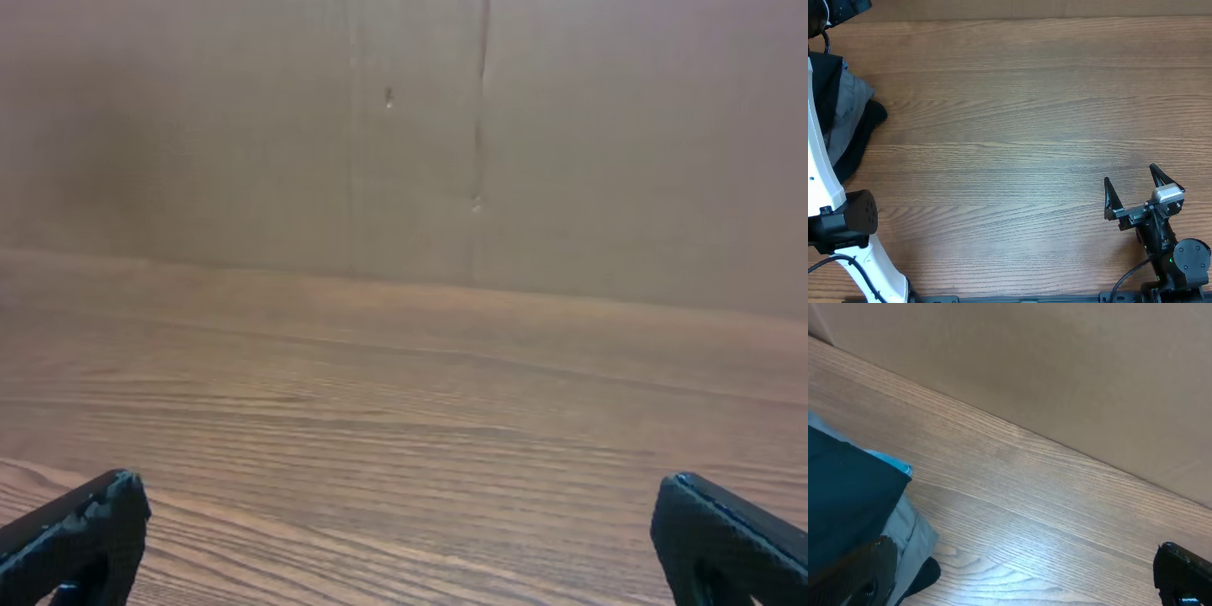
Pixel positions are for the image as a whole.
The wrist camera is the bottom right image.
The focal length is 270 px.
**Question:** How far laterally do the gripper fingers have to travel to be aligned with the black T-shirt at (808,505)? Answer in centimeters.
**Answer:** left by 22.5 cm

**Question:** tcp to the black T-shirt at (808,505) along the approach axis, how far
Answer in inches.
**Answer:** 6.1 in

